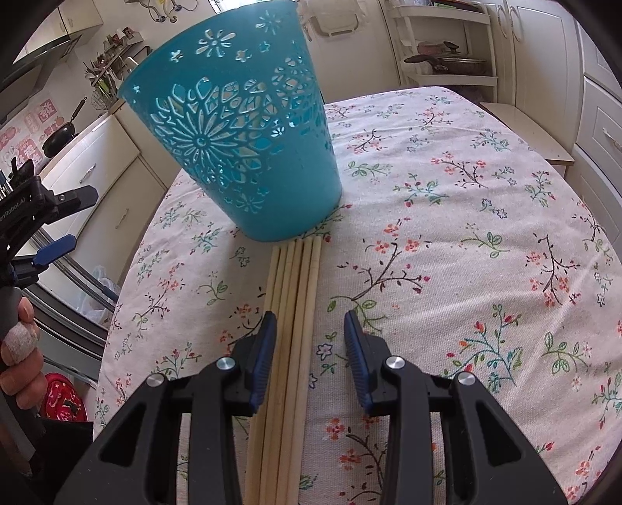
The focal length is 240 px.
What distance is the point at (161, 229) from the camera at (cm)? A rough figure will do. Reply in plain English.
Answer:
The point at (161, 229) has a depth from the camera of 27 centimeters.
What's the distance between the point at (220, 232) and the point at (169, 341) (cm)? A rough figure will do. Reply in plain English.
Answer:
The distance from the point at (220, 232) to the point at (169, 341) is 11 centimeters.
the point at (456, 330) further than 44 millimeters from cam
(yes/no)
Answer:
Yes
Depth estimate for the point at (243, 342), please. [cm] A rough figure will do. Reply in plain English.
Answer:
In this image, the depth of the point at (243, 342) is roughly 10 centimeters.
